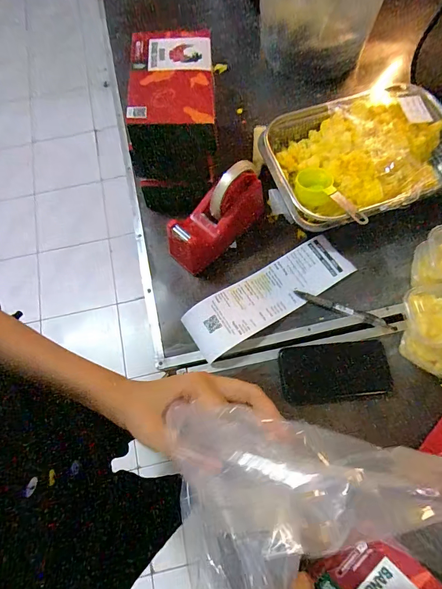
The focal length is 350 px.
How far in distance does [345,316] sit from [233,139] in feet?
1.34

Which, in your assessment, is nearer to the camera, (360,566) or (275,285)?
(360,566)

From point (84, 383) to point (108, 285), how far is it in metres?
1.22

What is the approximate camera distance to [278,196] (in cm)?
56.6

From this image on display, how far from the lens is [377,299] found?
52.6 cm

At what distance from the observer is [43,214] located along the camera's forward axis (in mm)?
1630

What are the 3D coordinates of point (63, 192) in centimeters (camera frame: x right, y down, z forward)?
(-71.9, -46.6, 160.6)

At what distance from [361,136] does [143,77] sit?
327 mm

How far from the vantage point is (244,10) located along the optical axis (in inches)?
32.41

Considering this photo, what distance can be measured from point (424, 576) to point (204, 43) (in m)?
0.64

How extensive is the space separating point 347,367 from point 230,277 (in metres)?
0.21

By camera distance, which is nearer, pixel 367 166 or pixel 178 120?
pixel 178 120

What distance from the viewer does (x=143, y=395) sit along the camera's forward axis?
0.29 metres

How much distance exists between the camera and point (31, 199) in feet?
5.26

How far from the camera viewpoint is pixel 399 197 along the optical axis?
50.2cm

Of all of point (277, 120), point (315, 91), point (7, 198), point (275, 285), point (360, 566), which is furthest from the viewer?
point (7, 198)

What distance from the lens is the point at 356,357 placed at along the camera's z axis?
19.07 inches

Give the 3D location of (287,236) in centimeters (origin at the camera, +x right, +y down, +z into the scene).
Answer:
(10.6, -9.2, 56.2)

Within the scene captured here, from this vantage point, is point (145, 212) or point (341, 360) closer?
point (341, 360)

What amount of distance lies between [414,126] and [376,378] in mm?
403

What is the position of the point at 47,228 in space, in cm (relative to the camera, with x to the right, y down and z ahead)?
(-78.8, -29.8, 159.5)

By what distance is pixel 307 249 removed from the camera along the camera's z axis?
540 mm

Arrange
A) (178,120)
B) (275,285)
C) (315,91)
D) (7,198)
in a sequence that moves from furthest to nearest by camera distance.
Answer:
1. (7,198)
2. (315,91)
3. (275,285)
4. (178,120)
